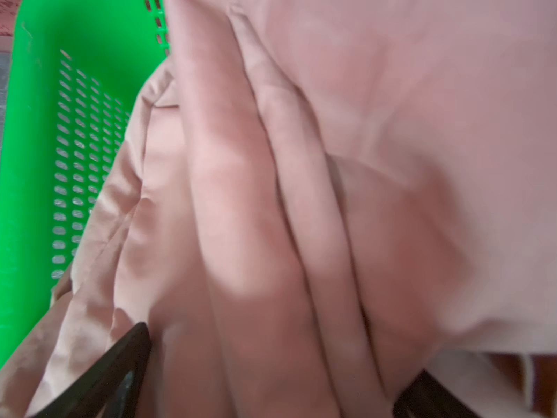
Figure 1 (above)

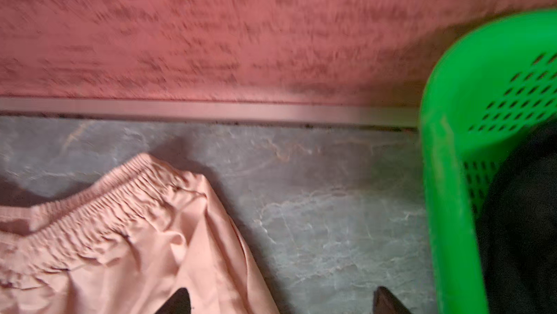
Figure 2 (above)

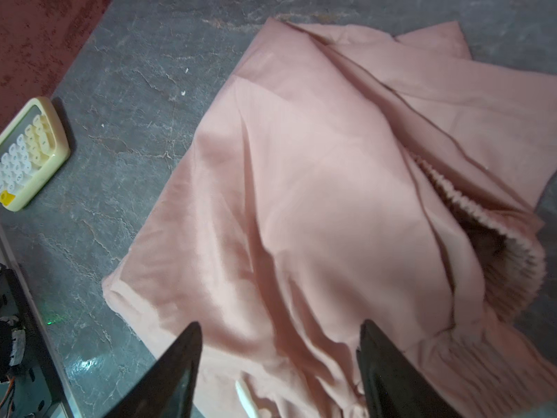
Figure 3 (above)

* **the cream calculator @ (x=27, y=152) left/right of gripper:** Left.
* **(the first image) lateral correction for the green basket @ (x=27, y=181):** Left.
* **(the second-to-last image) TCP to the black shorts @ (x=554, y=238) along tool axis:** 4 centimeters.
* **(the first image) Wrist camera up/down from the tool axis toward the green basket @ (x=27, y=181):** Up.
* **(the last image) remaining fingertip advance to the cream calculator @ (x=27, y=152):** 26 centimeters.
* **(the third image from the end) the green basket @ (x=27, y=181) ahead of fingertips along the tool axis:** 5 centimeters.
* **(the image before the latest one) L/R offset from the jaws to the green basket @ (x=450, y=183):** 9 centimeters to the right.
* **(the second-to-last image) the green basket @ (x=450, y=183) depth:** 11 centimeters.
